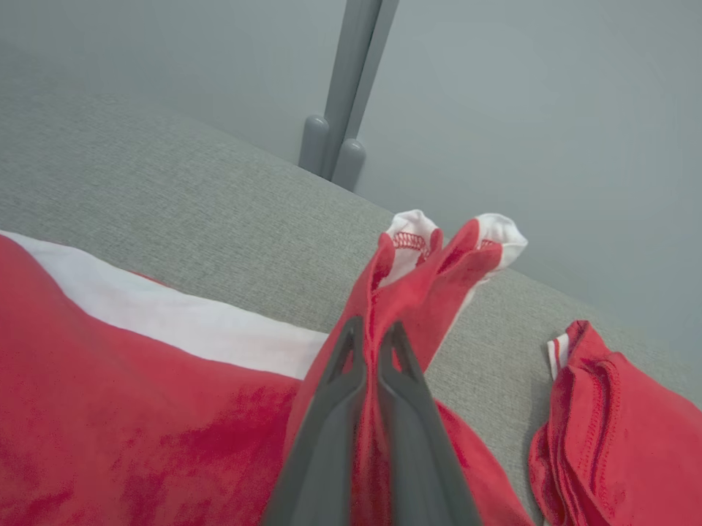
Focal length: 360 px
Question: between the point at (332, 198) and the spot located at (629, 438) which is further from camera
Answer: point at (332, 198)

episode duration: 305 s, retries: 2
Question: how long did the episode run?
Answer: 305 s

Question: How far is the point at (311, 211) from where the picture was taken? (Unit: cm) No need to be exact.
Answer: 26

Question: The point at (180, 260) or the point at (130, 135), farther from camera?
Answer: point at (130, 135)

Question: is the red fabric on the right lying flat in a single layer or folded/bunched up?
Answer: It's folded up, with layers and a stitched seam showing.

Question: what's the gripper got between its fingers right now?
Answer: a pinched-up bit of red and white fabric

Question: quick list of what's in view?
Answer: red and white fabric, gripper fingers, grey textured surface, grey panels with a post or frame between them

